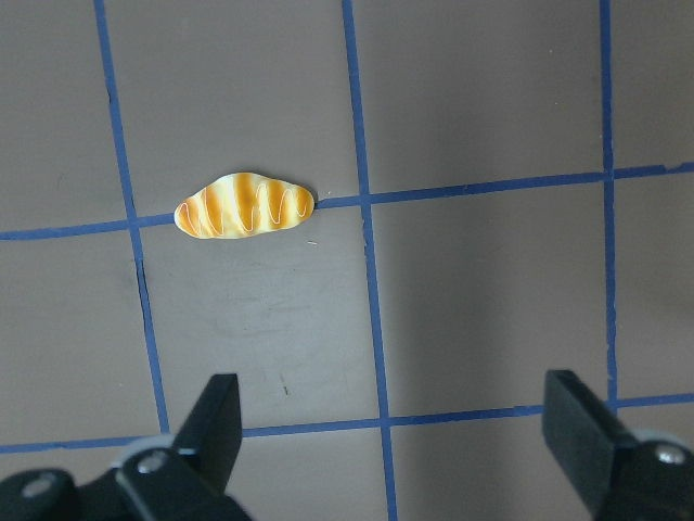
Prompt: Width across the toy bread loaf, please. Give it in cm.
Response: 6.1 cm

Prompt: Estimate how far from the lens the toy bread loaf is. Give it in cm.
Response: 48.1 cm

Prompt: The toy bread loaf: how long? Give it in cm.
Response: 13.5 cm

